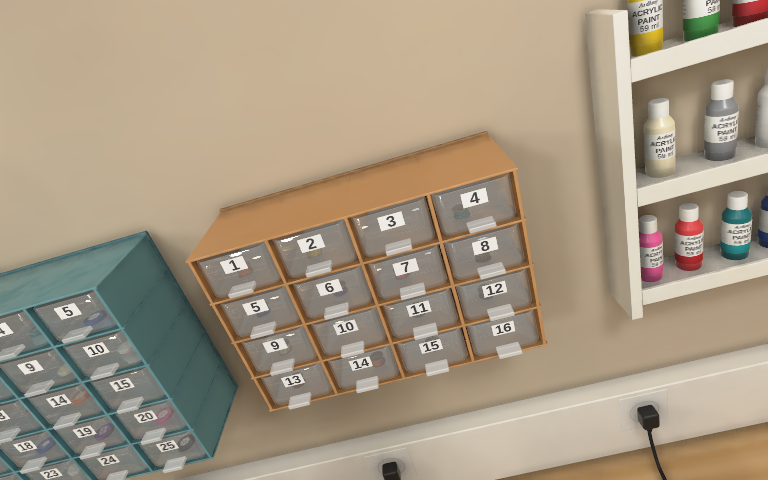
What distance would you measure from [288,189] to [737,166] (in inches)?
22.68

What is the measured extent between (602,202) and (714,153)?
0.145m

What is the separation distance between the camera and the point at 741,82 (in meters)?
0.609

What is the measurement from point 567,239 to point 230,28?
54.6 centimetres

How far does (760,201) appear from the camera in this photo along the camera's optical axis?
27.06 inches

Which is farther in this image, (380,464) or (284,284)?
(380,464)

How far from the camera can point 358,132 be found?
0.626 m

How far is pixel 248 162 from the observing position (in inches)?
25.24

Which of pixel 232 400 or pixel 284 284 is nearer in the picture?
pixel 284 284

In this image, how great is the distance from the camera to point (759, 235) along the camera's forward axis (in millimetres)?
680

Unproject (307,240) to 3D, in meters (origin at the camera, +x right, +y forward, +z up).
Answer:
(-0.087, 0.533, -0.001)

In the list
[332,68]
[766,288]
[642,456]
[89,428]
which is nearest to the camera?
[332,68]

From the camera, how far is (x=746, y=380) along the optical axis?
31.24 inches

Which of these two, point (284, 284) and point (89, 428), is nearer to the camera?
point (284, 284)

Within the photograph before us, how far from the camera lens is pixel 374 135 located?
2.062 ft

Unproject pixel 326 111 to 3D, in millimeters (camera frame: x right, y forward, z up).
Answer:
(-75, 613, 168)

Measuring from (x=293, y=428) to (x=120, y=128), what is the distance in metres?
0.588

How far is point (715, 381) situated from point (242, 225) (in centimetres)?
80.8

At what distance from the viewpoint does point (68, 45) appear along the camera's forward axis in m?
0.569

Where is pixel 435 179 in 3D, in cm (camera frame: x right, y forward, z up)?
(5.9, 53.8, 6.9)

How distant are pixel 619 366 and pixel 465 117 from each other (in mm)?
533

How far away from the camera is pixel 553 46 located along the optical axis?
1.915 feet

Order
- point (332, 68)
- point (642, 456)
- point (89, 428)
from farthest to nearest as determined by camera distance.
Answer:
point (642, 456), point (89, 428), point (332, 68)
